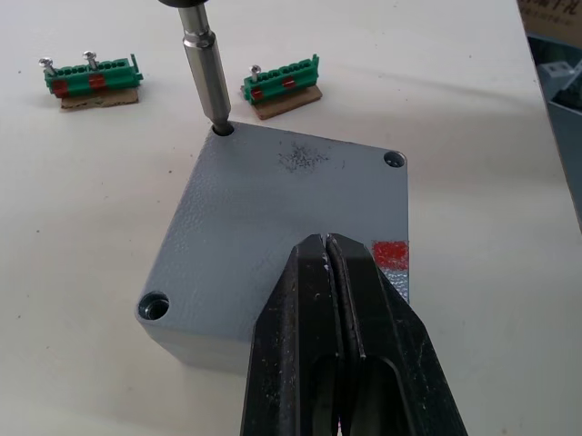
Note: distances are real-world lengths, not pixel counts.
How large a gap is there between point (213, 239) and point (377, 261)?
48 mm

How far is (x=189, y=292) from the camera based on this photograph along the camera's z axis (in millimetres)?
94

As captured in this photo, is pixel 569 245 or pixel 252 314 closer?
pixel 252 314

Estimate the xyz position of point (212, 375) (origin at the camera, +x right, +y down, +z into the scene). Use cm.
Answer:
(-3.0, 5.9, 13.4)

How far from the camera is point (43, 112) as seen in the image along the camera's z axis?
19.6cm

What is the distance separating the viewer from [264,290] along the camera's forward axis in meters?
0.097

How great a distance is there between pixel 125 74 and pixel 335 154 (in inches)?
5.72

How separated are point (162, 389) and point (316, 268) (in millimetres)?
90

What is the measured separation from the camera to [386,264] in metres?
0.105

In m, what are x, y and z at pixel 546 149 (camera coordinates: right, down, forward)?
(0.160, -0.043, 0.222)

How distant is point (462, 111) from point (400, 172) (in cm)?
14.1

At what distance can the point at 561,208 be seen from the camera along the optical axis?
0.197 metres

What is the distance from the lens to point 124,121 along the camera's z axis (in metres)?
0.198

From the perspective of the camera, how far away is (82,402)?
126mm

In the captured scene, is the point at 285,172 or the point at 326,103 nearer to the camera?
the point at 285,172

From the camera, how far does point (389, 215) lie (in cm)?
11.4

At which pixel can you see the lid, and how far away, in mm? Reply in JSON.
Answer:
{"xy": [274, 228], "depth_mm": 108}

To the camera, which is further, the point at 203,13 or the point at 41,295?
the point at 41,295
